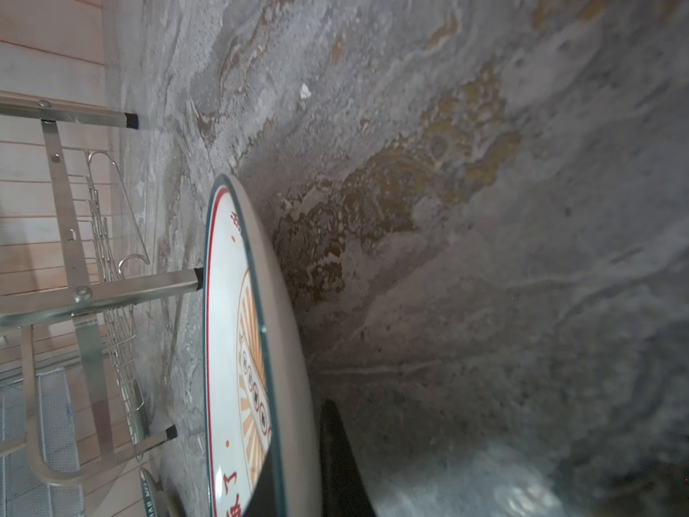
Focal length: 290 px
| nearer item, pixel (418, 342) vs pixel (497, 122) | Pixel (497, 122) |
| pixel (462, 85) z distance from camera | 8.0 cm |
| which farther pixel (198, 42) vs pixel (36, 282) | Pixel (36, 282) |
